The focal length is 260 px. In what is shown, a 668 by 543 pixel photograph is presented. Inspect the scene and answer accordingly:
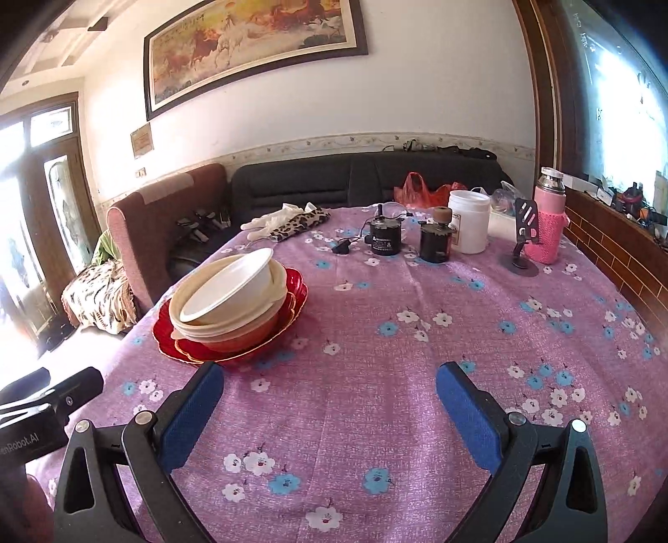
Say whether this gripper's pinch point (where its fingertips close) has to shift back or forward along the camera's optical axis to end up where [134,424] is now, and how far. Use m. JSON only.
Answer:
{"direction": "back", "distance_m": 0.075}

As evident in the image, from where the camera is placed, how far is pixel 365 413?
210 mm

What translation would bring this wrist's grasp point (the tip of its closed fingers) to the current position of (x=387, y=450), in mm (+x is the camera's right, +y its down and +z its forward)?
(46, 95, 47)

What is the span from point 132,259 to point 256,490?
1.362 meters

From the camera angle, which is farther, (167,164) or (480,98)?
(167,164)

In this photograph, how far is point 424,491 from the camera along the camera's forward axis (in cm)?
13.7

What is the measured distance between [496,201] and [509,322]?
1056 mm

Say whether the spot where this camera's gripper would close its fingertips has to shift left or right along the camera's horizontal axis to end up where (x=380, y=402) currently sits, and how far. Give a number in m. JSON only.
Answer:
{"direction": "right", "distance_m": 0.046}

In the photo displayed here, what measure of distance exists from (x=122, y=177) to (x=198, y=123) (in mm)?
1205

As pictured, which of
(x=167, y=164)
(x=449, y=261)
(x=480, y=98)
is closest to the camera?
(x=449, y=261)

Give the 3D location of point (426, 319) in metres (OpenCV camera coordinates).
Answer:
(0.120, 0.038, 0.304)

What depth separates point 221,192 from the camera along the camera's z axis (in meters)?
1.651

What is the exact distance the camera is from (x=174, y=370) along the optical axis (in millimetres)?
262

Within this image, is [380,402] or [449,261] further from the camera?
[449,261]

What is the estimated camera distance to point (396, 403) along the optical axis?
21.5cm

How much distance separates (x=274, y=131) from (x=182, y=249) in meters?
1.036

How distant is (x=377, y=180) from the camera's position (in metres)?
1.379

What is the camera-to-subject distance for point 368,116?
1.402 m

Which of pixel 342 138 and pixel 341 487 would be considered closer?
pixel 341 487

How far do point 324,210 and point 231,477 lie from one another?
2.052 ft

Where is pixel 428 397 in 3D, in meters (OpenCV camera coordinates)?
(0.090, 0.099, 0.207)

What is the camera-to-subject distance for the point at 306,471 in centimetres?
16.7

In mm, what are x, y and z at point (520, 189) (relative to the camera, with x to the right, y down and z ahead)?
(1400, -733, 1397)

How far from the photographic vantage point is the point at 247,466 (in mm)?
169

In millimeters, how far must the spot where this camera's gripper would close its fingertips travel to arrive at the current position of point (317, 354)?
153

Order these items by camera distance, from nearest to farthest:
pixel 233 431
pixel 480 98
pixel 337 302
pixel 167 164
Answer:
pixel 233 431 → pixel 337 302 → pixel 480 98 → pixel 167 164

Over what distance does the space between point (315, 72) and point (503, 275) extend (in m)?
1.730
